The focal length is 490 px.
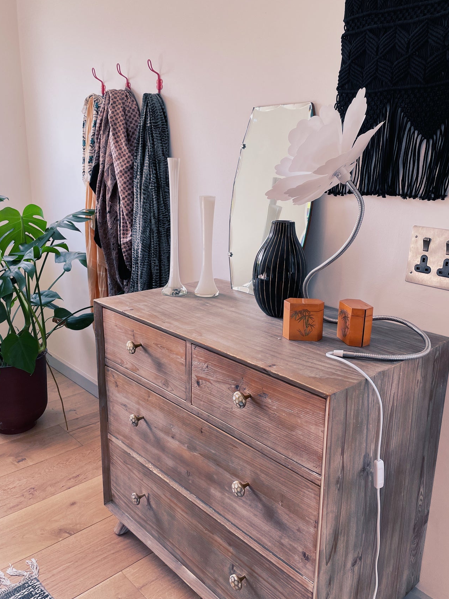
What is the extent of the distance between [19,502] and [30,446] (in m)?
0.40

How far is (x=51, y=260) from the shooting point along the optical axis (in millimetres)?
2884

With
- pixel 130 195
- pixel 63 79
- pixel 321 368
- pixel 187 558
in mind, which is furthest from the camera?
pixel 63 79

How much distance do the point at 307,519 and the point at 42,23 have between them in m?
2.55

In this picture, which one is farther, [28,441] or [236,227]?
[28,441]

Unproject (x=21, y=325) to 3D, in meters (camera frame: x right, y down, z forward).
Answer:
(-1.22, 0.16, 2.97)

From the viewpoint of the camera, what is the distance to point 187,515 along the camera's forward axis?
1.28m

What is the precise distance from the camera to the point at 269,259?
1.22 m

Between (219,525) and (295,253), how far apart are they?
0.69m

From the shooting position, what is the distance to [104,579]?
4.77 ft

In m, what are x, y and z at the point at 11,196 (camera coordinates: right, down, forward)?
(-1.20, -0.58, 2.80)

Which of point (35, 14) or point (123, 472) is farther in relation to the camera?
point (35, 14)

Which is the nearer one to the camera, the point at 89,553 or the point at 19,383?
the point at 89,553

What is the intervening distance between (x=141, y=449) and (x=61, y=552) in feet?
1.62

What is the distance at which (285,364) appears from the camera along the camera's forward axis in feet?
3.17

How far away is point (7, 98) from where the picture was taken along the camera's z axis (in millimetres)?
2688

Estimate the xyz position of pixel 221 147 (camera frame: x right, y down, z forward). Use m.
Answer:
(-0.01, -0.51, 1.64)

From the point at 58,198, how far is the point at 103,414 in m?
1.49

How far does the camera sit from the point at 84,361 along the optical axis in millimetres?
2705

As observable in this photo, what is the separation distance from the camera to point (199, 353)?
113 centimetres

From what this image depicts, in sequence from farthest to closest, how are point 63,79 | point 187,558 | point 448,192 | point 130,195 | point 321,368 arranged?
point 63,79 → point 130,195 → point 187,558 → point 448,192 → point 321,368

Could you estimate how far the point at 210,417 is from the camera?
1145mm

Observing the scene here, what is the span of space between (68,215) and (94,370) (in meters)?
0.82
